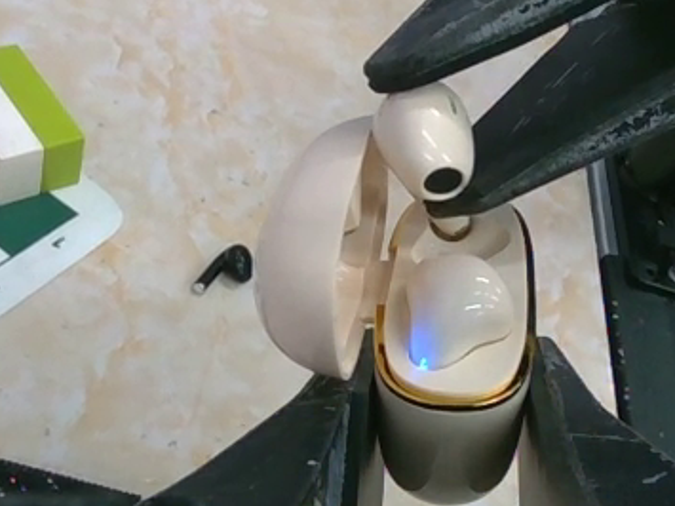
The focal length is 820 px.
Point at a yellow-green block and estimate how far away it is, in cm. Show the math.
Pixel: (6, 61)
Opposite edges: (8, 46), (73, 184)
Apparent size = √((73 - 8)² + (184 - 46)²) = 153 px
Physical size ≈ 7.1 cm
Depth = focal length × physical size / apparent size = 820 × 7.1 / 153 = 38.1 cm
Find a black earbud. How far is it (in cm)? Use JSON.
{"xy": [231, 265], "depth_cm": 39.3}
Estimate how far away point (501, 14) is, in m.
0.116
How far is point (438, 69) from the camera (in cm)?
11.8
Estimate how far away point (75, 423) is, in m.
0.324
